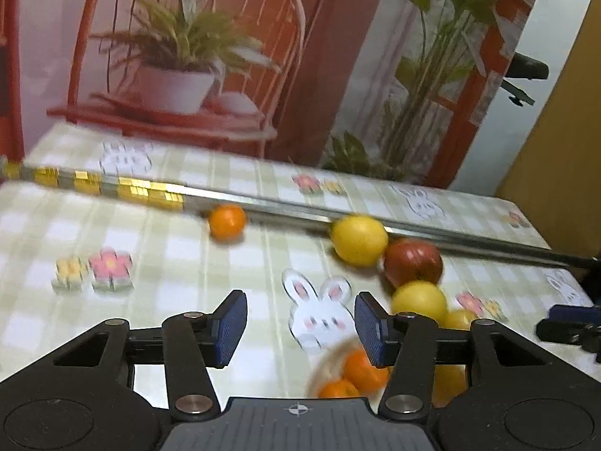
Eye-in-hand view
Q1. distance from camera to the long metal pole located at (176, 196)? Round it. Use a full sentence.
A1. The long metal pole located at (176, 196) appears at a camera distance of 37 centimeters.

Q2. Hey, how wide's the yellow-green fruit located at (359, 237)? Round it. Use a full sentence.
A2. Side to side, the width of the yellow-green fruit located at (359, 237) is about 6 centimeters.

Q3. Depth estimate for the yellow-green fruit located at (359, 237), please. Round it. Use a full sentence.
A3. The yellow-green fruit located at (359, 237) is at a depth of 37 centimeters.

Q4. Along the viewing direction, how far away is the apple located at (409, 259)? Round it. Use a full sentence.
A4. The apple located at (409, 259) appears at a camera distance of 35 centimeters.

